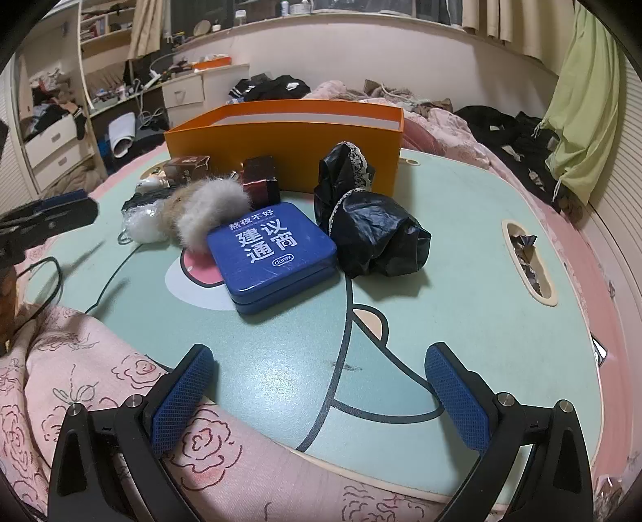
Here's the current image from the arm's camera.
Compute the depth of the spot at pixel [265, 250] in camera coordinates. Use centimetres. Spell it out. thirteen centimetres
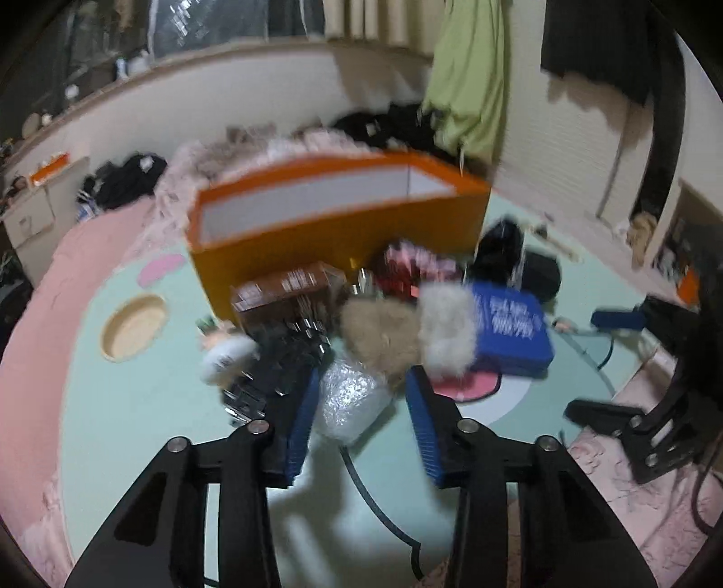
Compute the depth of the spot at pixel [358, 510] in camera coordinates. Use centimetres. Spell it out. ten centimetres
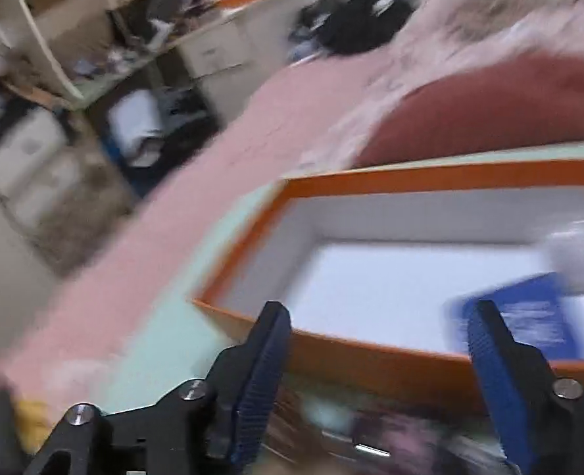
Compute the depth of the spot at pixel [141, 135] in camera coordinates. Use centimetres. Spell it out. one hundred sixty centimetres
